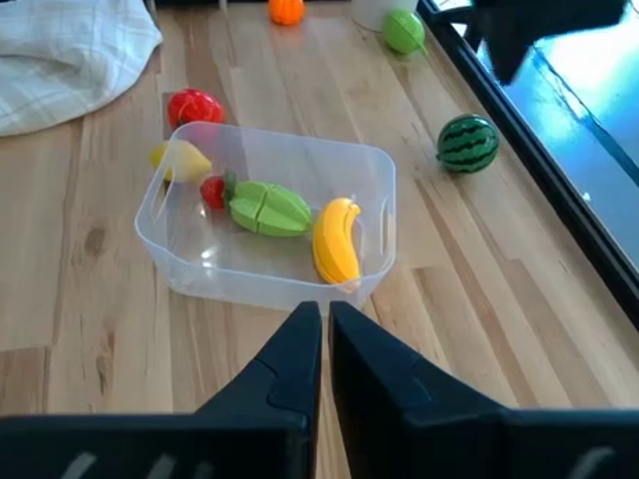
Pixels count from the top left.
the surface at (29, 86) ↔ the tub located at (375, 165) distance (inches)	16
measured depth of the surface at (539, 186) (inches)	21
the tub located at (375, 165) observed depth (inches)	17
